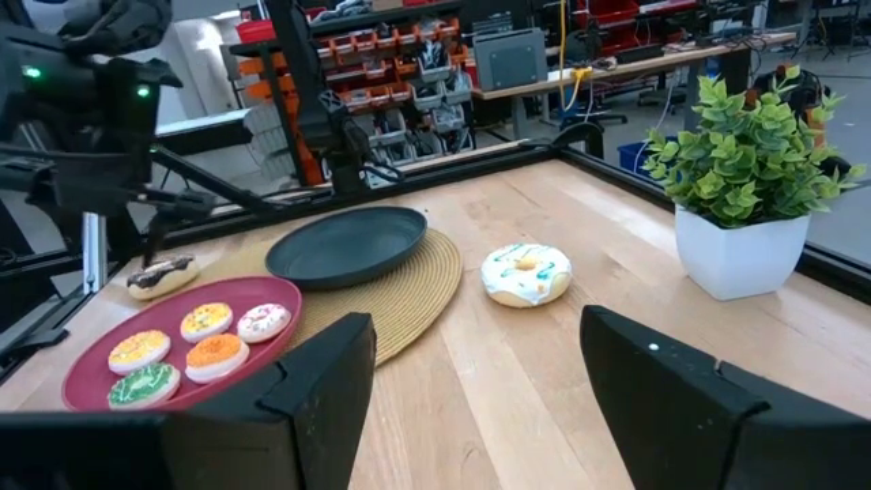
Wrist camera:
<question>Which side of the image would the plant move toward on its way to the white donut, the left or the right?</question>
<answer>Left.</answer>
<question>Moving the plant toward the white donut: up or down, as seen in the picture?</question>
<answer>Down.</answer>
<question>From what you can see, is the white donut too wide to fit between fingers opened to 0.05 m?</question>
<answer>Yes.</answer>
